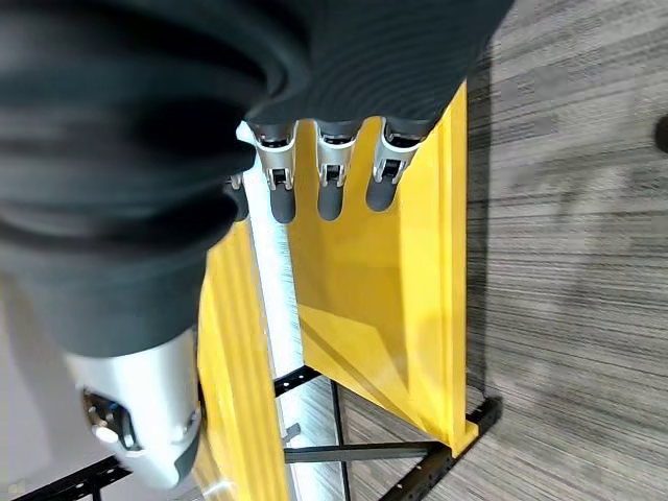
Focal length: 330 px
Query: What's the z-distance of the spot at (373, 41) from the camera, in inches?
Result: 2.3 in.
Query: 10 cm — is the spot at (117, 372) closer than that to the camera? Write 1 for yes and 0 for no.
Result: 1
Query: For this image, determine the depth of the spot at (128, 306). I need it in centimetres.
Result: 6.2 cm.
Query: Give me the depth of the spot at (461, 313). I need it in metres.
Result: 0.487 m.
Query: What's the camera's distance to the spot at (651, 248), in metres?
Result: 0.420 m.
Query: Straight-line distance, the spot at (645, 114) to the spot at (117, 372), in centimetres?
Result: 58.1 cm.
